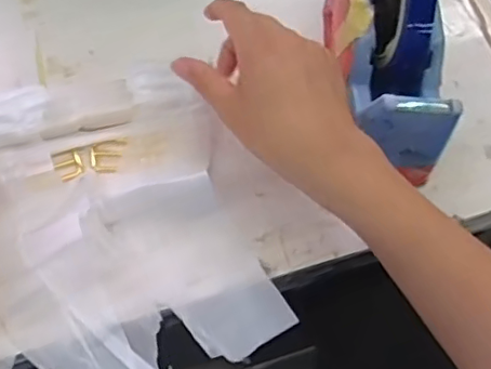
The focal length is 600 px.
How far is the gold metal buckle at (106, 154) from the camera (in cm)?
49.2
